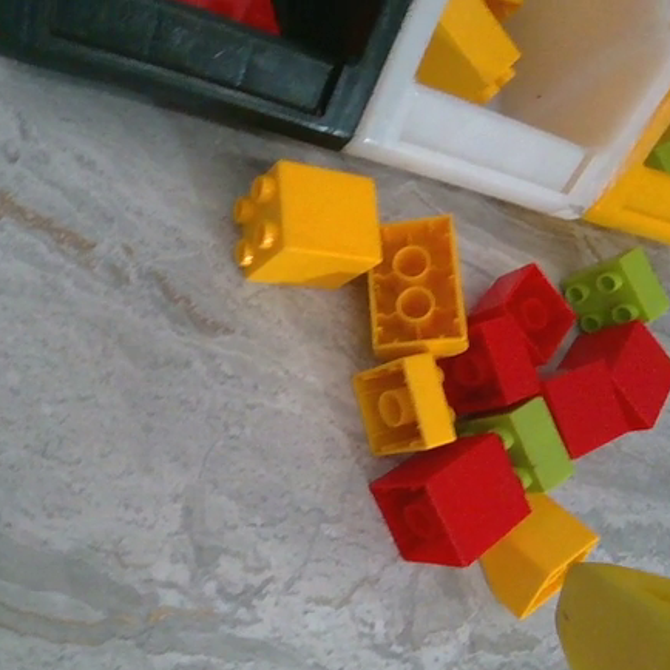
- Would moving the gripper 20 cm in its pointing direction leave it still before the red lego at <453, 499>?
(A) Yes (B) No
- (B)
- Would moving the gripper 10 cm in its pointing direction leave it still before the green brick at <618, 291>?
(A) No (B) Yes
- (B)
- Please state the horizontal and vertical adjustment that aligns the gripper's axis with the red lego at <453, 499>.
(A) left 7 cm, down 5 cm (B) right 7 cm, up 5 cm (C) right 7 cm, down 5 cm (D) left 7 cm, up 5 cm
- (C)
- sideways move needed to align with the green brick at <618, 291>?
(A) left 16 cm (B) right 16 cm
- (B)
